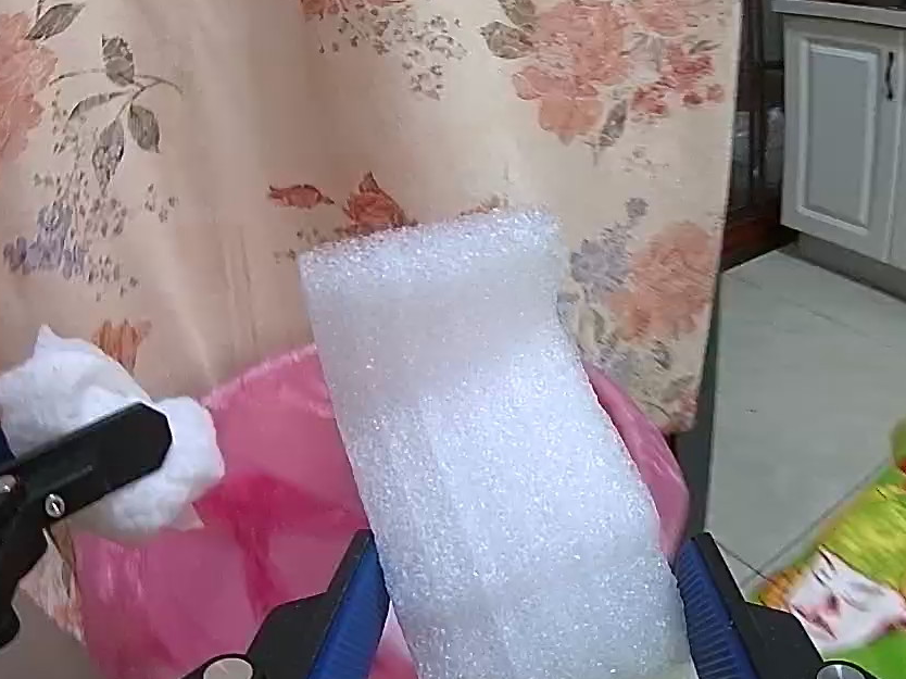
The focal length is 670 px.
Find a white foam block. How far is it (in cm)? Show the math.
Position in the image: (508, 502)
Endpoints: (367, 513), (618, 436)
Span in pixels = sqrt((618 - 367)^2 + (513 - 436)^2) = 263 px
Physical span: about 5.0 cm
Depth = focal length * physical span / span in pixels = 670 * 5.0 / 263 = 12.7 cm
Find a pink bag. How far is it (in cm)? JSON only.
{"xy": [279, 492], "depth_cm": 36.6}
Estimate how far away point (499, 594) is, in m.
0.109
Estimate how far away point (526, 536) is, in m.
0.114
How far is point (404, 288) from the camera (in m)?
0.131
